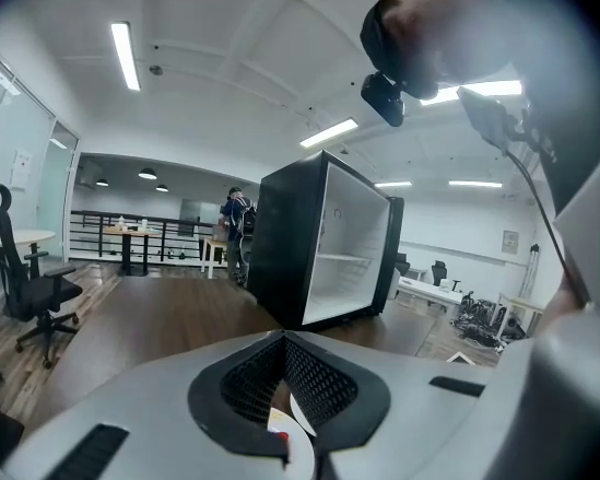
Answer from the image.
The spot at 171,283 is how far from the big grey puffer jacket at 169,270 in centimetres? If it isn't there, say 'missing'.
missing
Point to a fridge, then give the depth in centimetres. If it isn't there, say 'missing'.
329,242, 74.1 cm
